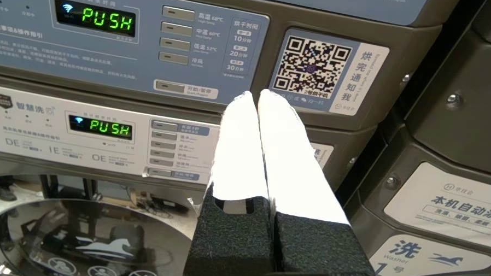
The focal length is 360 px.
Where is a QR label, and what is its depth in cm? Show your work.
Location: (314, 59)
Edge pixels: (281, 60), (341, 74)
Span in pixels = √((341 − 281)² + (74 − 60)²) = 62 px
True span ≈ 6.3 cm
Distance from the camera = focal length × true span ÷ span in pixels = 360 × 6.3 ÷ 62 = 36.6 cm
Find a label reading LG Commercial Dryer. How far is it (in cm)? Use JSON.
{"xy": [479, 213], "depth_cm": 43.6}
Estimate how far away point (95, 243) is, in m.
0.599
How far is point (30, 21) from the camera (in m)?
0.317
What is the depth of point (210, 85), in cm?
35.6
